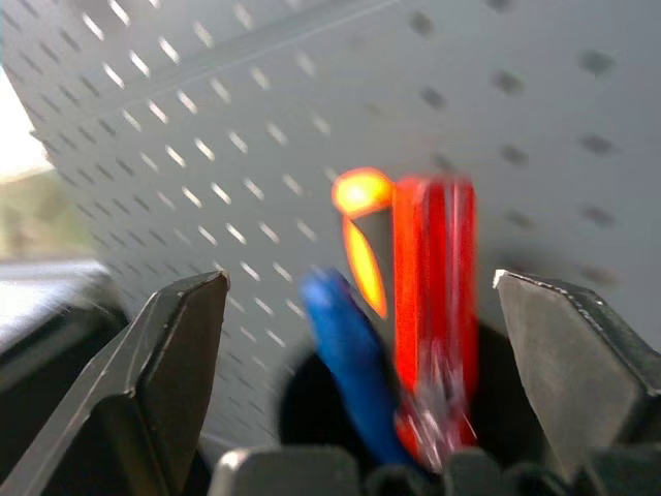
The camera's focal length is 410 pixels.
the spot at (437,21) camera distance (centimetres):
14
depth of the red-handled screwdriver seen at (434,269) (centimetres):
12
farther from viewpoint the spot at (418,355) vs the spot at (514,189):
spot at (514,189)
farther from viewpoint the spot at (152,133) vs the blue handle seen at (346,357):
spot at (152,133)
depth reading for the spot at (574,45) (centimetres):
13
